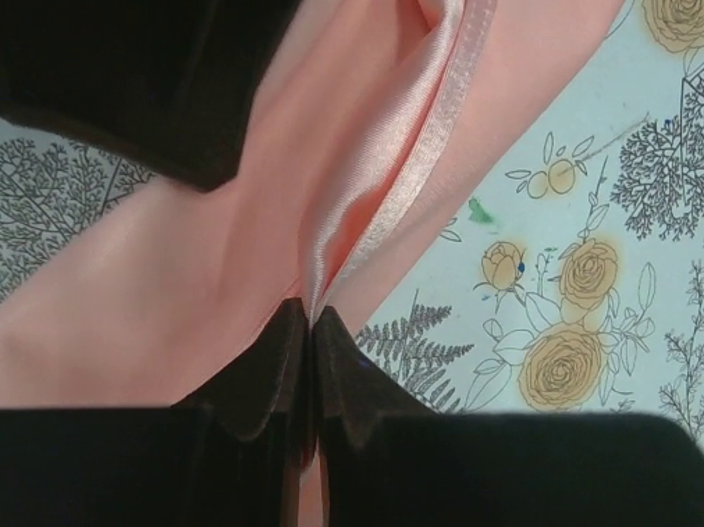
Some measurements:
Looking through the camera, the spot at <561, 431> is about 34 mm away.
The distance between the lens and the spot at <214, 434> is 35 mm.
From the camera's viewpoint, the closer of the spot at <391, 71> and the spot at <49, 27> is the spot at <49, 27>.
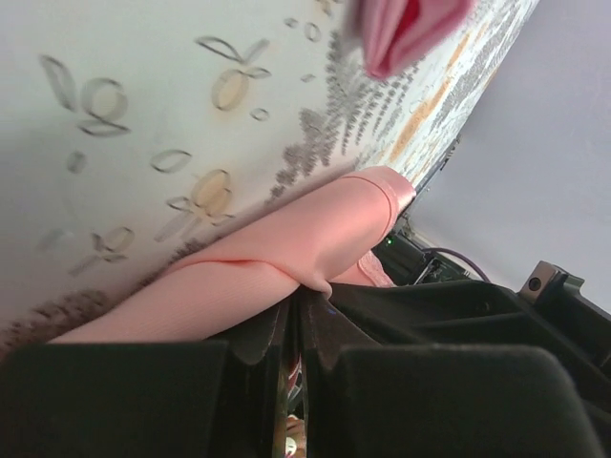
Looking through the camera, the spot at <271, 262> is about 103 mm away.
The distance between the lens and the spot at <584, 21> is 466 mm.
From the camera's viewpoint, the closer of the spot at <247, 80> and the spot at <495, 264> is the spot at <247, 80>.
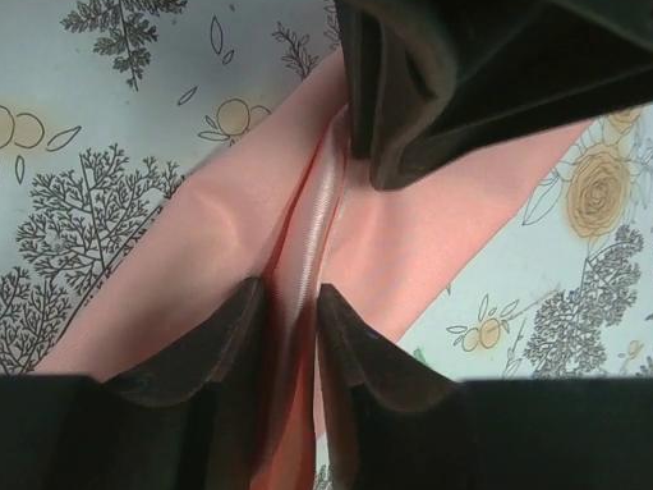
Looking through the camera, the spot at <327, 230> is about 145 mm away.
The distance between the lens and the spot at <183, 13> is 126 mm.
From the camera's viewpoint, the closer of the spot at <643, 216> and the spot at <72, 305> is the spot at <72, 305>.
